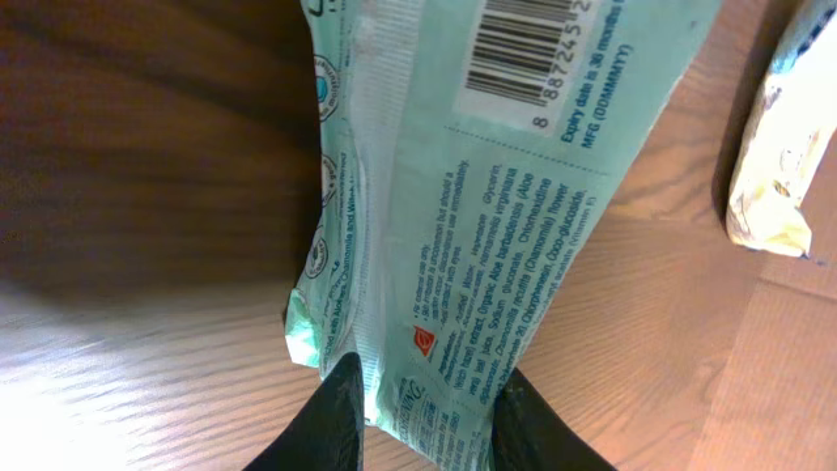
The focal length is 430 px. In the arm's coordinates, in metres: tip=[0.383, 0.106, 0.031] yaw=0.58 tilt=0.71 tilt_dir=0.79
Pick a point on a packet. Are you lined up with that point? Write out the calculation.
Packet: at (791, 123)
Spot straight below the gripper: (413, 389)
Error right in the image: about 0.339 m
Error up in the image: about 0.050 m
Image right, in the arm's axes = (cos(yaw), sin(yaw)) = (cos(0.58), sin(0.58)) = (0.836, 0.548)
Image up, in the arm's axes = (-sin(yaw), cos(yaw)) = (-0.548, 0.836)
Move = error right * image right + error up * image up = 0.339 * (0.836, 0.548) + 0.050 * (-0.548, 0.836) = (0.256, 0.228) m
Target = tip + move = (0.383, 0.106) + (0.256, 0.228) = (0.639, 0.334) m
Length of the move = sqrt(0.256^2 + 0.228^2) = 0.343 m
Lined up (within 0.02 m)? 0.343 >= 0.02, so no
